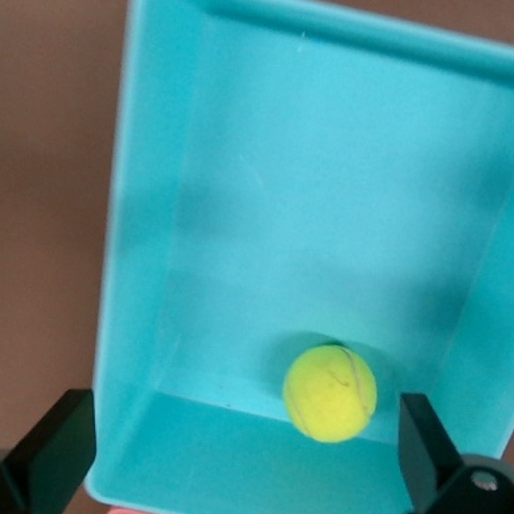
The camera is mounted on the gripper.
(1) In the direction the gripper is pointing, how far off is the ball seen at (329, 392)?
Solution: Approximately 16.1 cm.
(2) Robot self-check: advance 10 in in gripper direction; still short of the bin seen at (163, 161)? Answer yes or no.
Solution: no
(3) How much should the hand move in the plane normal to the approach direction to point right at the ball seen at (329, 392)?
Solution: It's 4.1 cm right and 7.3 cm down.
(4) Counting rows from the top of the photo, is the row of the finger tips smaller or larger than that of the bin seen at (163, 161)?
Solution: The row number is larger for the finger tips.
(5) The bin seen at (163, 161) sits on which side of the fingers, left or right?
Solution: Confirmed: left.
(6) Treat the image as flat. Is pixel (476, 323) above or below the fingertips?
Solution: In the image, pixel (476, 323) is above the fingertips.
